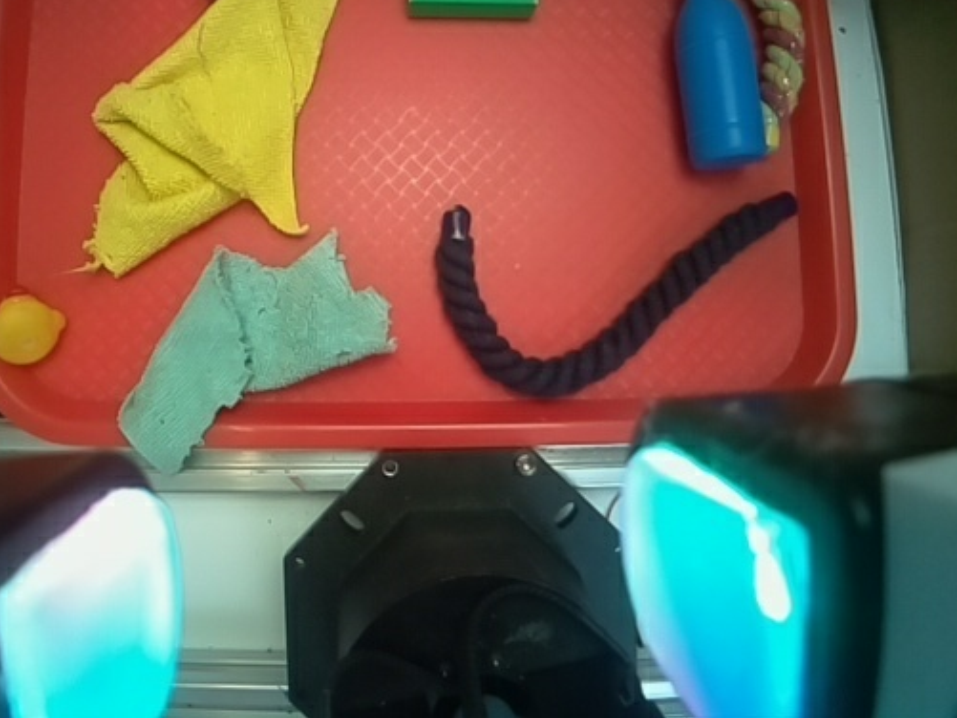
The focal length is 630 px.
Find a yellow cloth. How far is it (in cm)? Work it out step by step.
Pixel: (209, 111)
Opposite edges: (98, 102), (294, 131)
Apparent size = √((294 - 98)² + (131 - 102)²) = 198 px
True size ≈ 9.5 cm
Distance = focal length · true size / apparent size = 630 · 9.5 / 198 = 30.2 cm
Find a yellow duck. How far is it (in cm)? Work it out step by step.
Pixel: (21, 329)
Opposite edges: (0, 358), (45, 304)
Apparent size = √((45 - 0)² + (358 - 304)²) = 70 px
True size ≈ 3.2 cm
Distance = focal length · true size / apparent size = 630 · 3.2 / 70 = 28.8 cm
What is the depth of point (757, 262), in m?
0.30
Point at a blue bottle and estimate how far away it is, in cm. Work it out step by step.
Pixel: (717, 62)
Opposite edges: (676, 58), (755, 47)
Apparent size = √((755 - 676)² + (58 - 47)²) = 80 px
True size ≈ 3.6 cm
Distance = focal length · true size / apparent size = 630 · 3.6 / 80 = 28.4 cm
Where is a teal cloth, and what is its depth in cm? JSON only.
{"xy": [255, 348], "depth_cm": 28.6}
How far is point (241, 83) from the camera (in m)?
0.29
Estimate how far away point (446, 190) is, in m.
0.30
